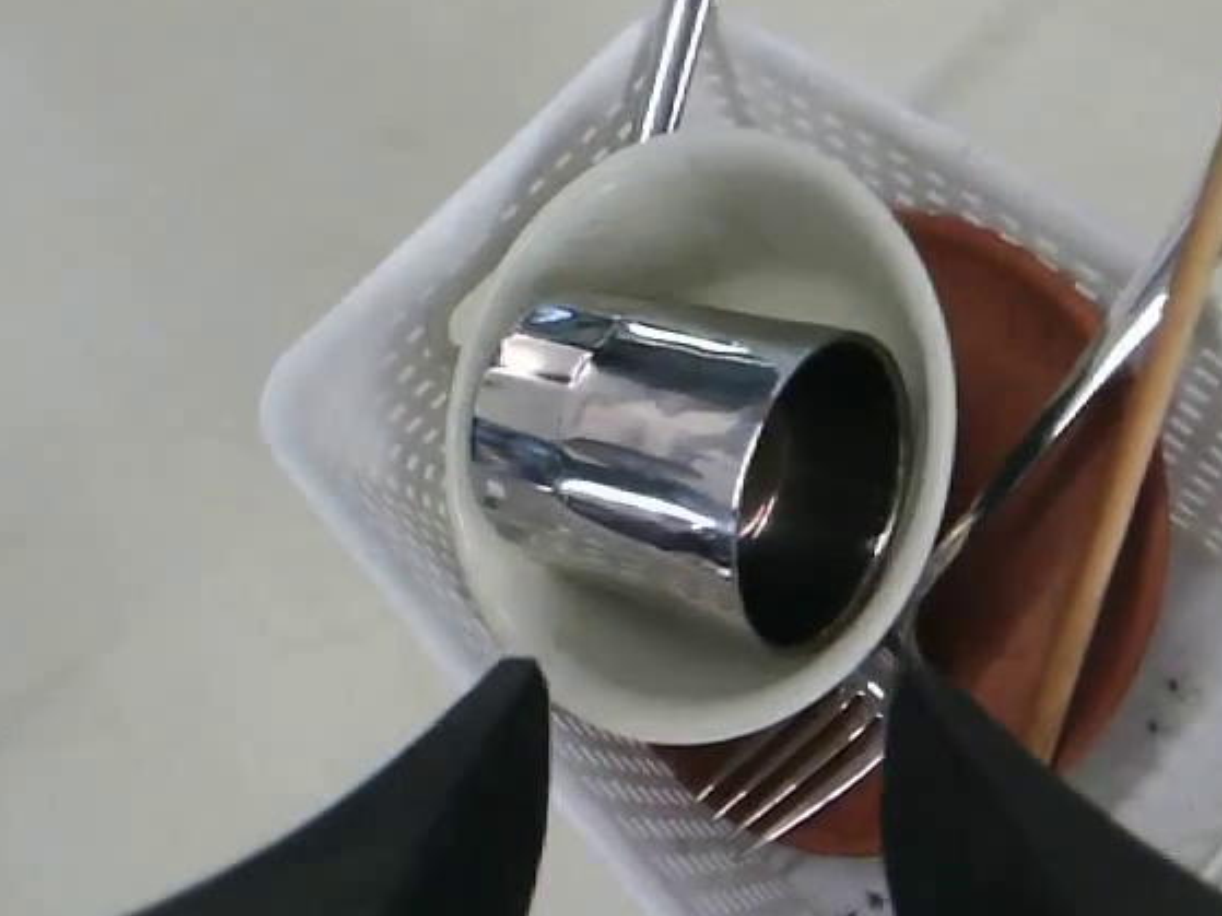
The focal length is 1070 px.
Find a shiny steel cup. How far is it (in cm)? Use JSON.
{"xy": [698, 460], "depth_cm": 19.6}
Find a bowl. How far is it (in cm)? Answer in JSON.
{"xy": [731, 219], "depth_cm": 23.1}
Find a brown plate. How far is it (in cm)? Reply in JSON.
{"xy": [1019, 315], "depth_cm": 22.7}
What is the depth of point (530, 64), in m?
0.386
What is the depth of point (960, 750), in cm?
9.5
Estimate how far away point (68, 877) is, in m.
0.320
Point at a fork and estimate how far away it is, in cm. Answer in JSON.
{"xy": [790, 770], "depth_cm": 24.4}
